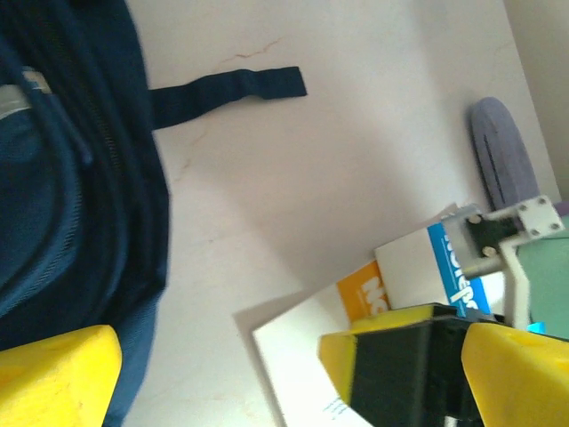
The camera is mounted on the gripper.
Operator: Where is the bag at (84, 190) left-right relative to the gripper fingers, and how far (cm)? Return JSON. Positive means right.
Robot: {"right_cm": -8.1}
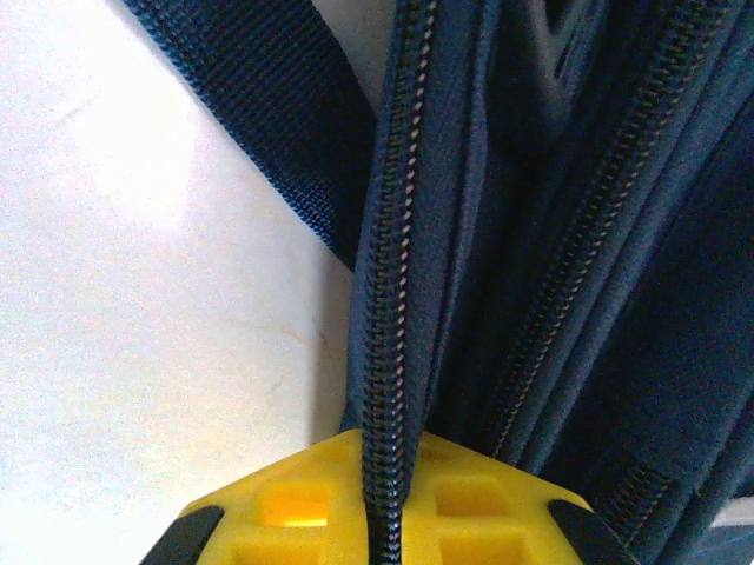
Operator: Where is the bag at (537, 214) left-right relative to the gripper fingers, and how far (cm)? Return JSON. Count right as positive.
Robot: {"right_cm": 2.8}
